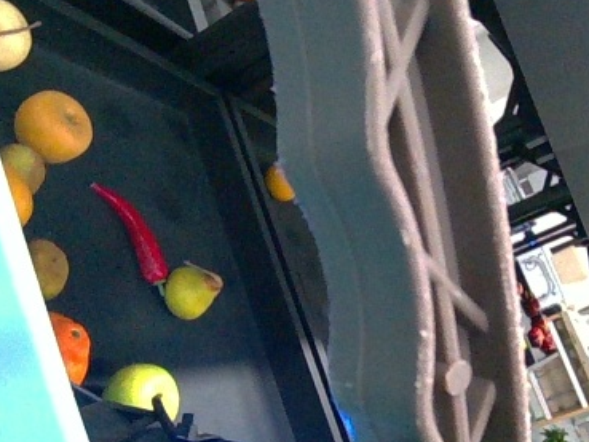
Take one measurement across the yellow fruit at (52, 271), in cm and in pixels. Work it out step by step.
Physical size ≈ 5.4 cm
Edge pixels: (43, 240), (59, 292)
Size in the image = √((59 - 43)² + (292 - 240)²) = 54 px
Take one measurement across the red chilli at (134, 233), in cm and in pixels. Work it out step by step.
Physical size ≈ 13.4 cm
Edge pixels: (110, 191), (163, 282)
Size in the image = √((163 - 110)² + (282 - 191)²) = 105 px
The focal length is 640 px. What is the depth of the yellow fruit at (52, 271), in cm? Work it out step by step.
Distance = focal length · physical size / size in the image = 640 · 5.4 / 54 = 64.0 cm
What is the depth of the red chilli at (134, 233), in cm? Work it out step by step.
Distance = focal length · physical size / size in the image = 640 · 13.4 / 105 = 81.7 cm
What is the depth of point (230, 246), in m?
1.055
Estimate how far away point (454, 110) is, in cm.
6.3
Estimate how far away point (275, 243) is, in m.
1.057
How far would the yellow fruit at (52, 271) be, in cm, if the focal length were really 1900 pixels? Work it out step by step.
Distance = focal length · physical size / size in the image = 1900 · 5.4 / 54 = 190.0 cm
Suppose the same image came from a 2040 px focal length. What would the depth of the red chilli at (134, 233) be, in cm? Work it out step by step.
Distance = focal length · physical size / size in the image = 2040 · 13.4 / 105 = 260.3 cm
